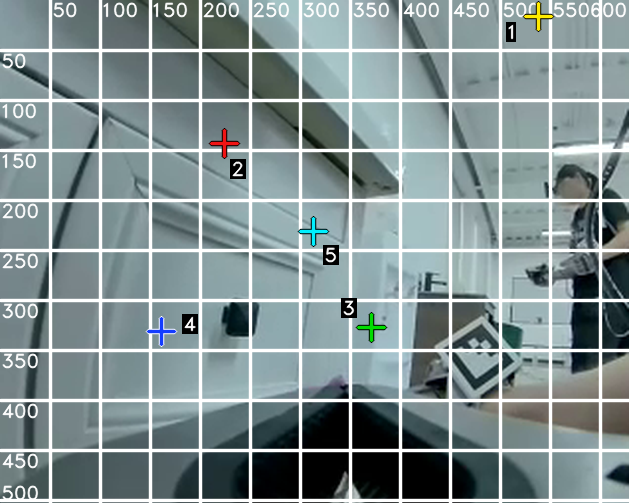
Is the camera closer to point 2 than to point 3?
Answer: yes
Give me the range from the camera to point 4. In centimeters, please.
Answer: It's 19.9 centimetres away.
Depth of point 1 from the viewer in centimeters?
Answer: It's about 158.3 centimetres away.
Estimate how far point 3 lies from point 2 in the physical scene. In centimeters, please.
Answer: Roughly 72.3 centimetres in a straight line.
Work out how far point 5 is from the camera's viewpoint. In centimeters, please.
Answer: Close to 33.9 centimetres.
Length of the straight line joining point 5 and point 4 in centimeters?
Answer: It comes to 19.4 centimetres.
